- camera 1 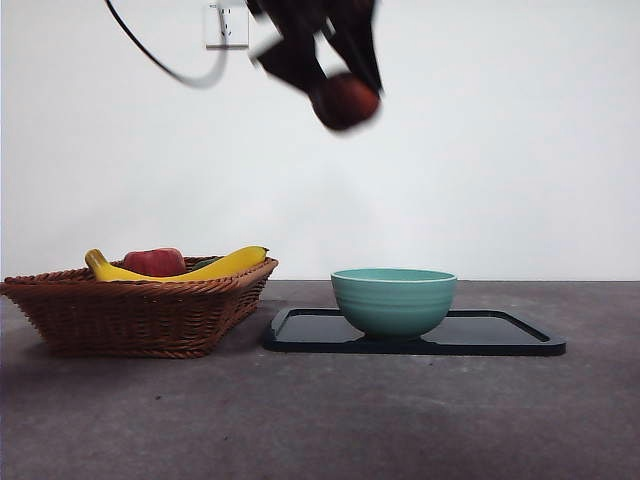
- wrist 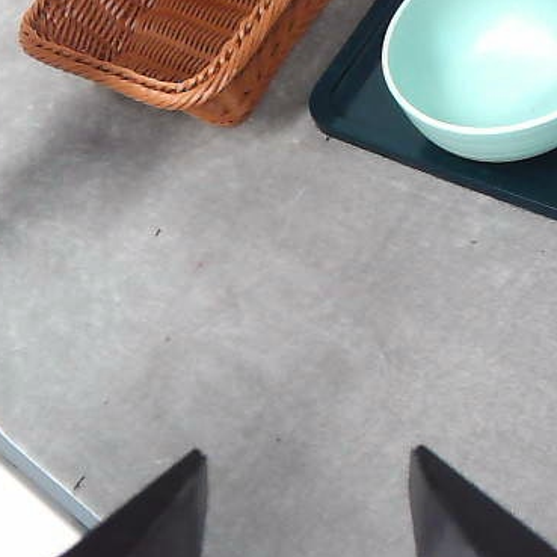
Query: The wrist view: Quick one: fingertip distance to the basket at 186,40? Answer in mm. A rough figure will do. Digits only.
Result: 436
